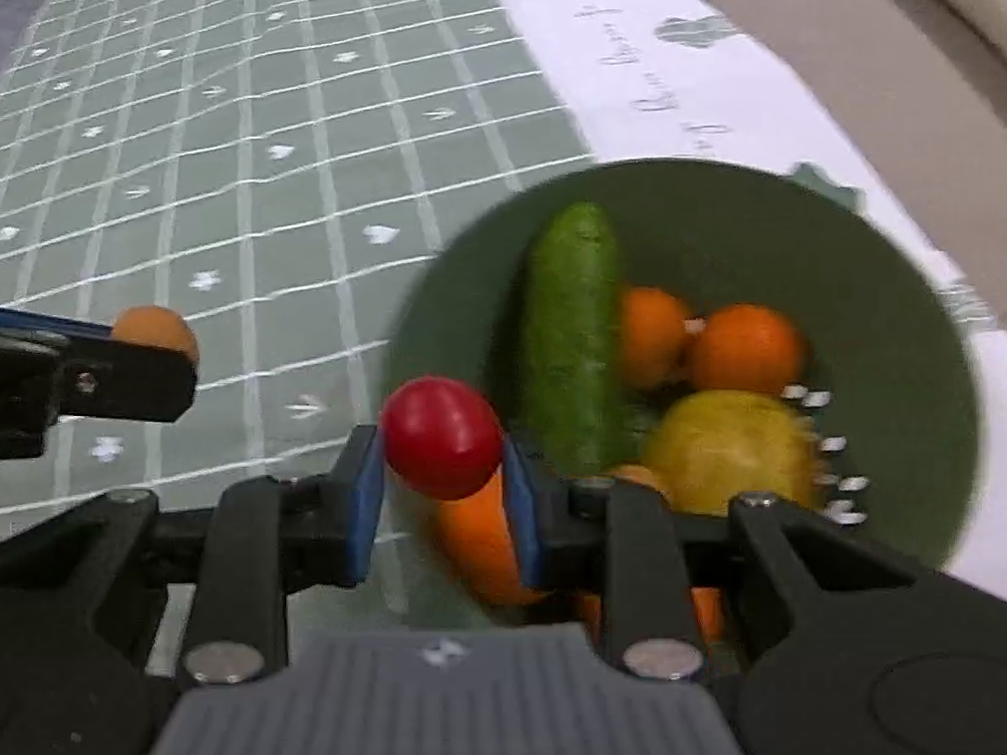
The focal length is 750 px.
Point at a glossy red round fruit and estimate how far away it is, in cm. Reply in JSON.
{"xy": [443, 435], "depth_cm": 13.9}
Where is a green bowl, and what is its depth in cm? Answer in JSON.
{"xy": [896, 276], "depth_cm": 23.6}
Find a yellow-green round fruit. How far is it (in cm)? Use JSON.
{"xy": [732, 449], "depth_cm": 21.7}
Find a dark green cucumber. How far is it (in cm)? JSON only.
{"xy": [572, 335], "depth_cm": 25.3}
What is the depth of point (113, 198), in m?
0.45
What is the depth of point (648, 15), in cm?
51.6
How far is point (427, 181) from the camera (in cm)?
41.7
